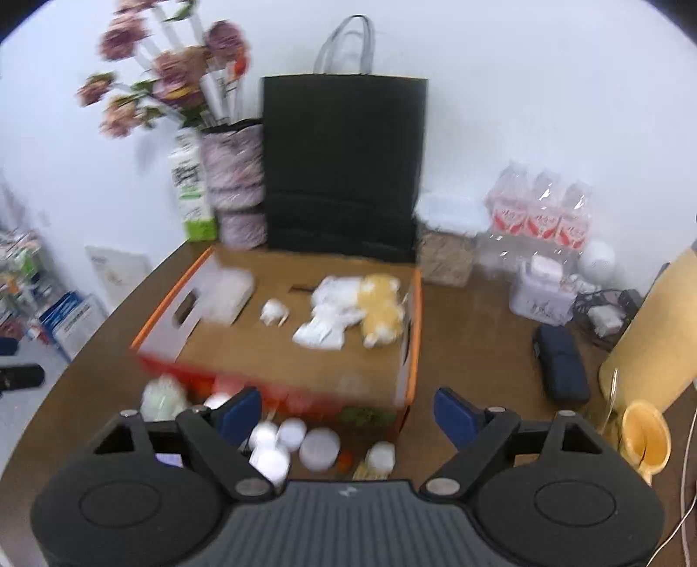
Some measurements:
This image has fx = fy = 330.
<question>Which is farther out, the dark case seen at (562, 367) or the black paper bag seen at (344, 166)? Tell me briefly.</question>
<answer>The black paper bag is the more distant one.</answer>
<question>Estimate the distance from the camera to the yellow plush toy seen at (381, 308). I need it in millimetres. Answer in a sentence.</question>
<answer>The yellow plush toy seen at (381, 308) sits about 410 millimeters away.</answer>
<question>depth of the white plug seen at (273, 313)
I need it in millimetres. Tell me briefly.</question>
<answer>It's 445 millimeters away.</answer>
<question>distance from camera to the pale green ball seen at (164, 399) in millimetres? Tell me briefly.</question>
<answer>303 millimeters, roughly.</answer>
<question>Checking: how far is the orange-edged cardboard box seen at (414, 332) from my camera right now in millimetres? Tell me briefly.</question>
<answer>Close to 354 millimeters.</answer>
